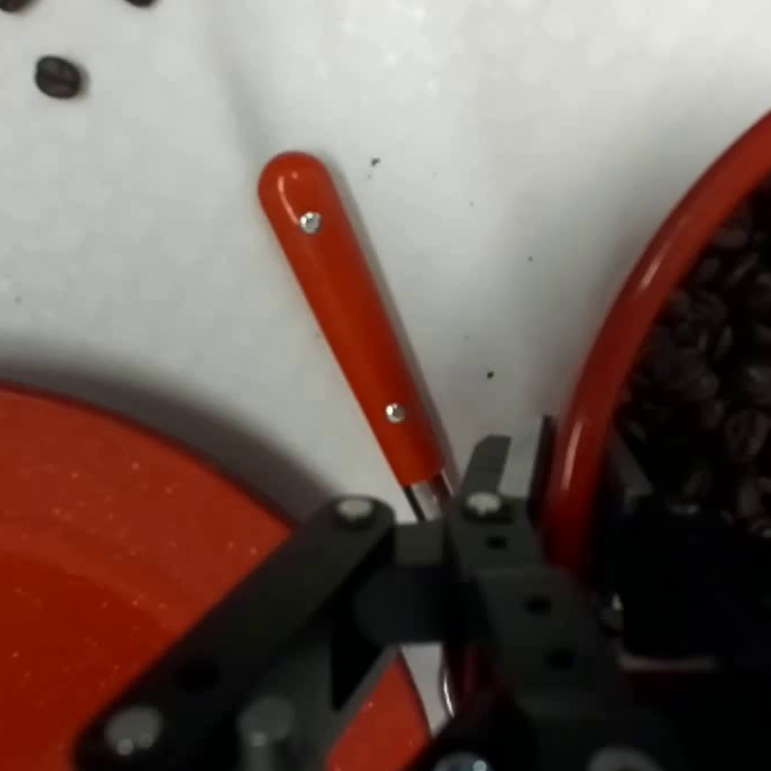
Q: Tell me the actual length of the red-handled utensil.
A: The longest visible dimension of the red-handled utensil is 3.4 inches.
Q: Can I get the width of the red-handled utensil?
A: Width-wise, the red-handled utensil comes in at 0.6 inches.
